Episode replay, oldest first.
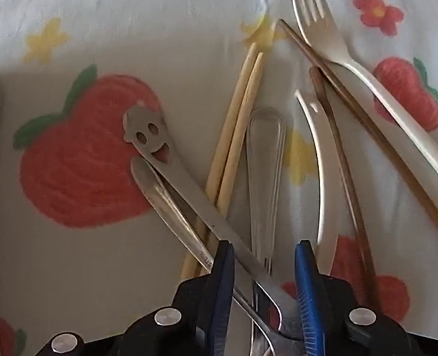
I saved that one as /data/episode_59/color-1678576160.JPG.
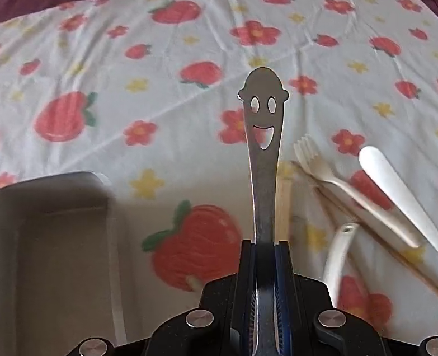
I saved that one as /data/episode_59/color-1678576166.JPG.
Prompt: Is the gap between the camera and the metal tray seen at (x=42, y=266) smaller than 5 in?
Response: no

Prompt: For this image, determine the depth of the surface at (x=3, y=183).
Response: roughly 12.6 in

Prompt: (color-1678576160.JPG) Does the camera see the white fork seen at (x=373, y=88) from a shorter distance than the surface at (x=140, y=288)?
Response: no

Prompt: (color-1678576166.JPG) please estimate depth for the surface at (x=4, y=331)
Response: roughly 8.6 in

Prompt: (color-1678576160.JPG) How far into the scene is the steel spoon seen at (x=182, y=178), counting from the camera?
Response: roughly 6.0 in

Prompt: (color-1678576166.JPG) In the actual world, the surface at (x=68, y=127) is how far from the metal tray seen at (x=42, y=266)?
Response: roughly 6.4 in

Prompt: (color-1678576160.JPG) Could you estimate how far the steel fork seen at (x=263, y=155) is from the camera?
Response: roughly 6.2 in

